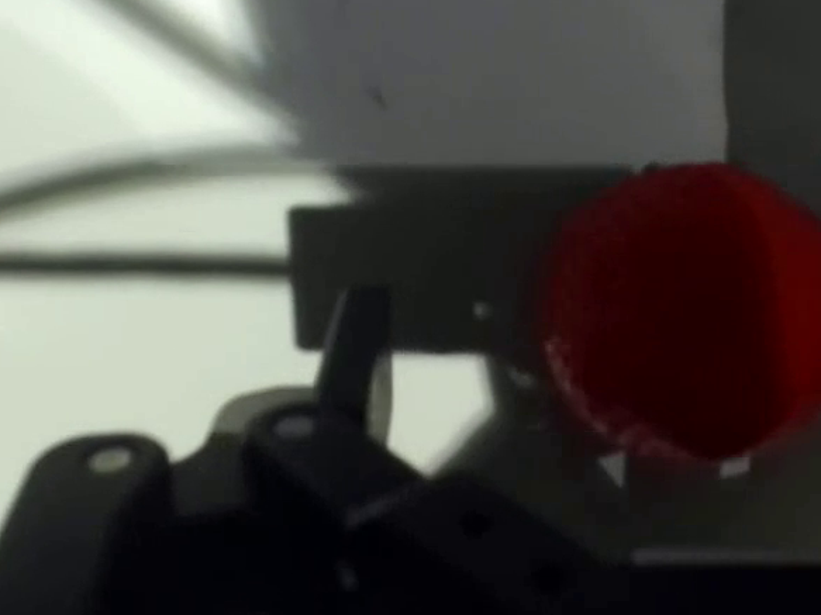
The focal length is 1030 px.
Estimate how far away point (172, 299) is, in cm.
18.5
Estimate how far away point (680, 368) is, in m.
0.155
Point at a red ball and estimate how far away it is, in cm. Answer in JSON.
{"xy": [693, 286], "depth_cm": 15.5}
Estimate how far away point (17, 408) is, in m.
0.193
